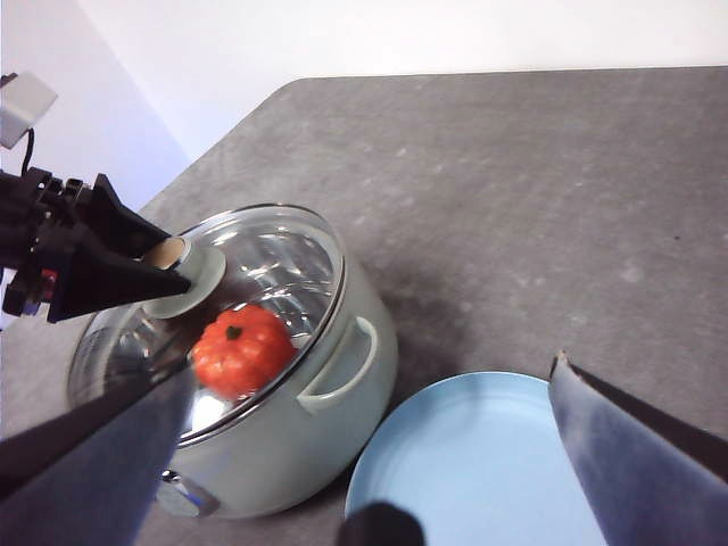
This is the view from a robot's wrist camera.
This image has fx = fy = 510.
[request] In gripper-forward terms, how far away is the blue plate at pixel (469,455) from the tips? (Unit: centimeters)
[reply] The blue plate at pixel (469,455): 19.8 centimeters.
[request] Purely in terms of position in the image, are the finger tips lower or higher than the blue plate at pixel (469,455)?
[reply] In the image, the finger tips appear higher than the blue plate at pixel (469,455).
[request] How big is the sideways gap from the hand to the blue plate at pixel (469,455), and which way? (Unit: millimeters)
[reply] That's 74 millimeters to the right.
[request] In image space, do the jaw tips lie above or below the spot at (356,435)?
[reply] The jaw tips appear above the spot at (356,435) in the photo.
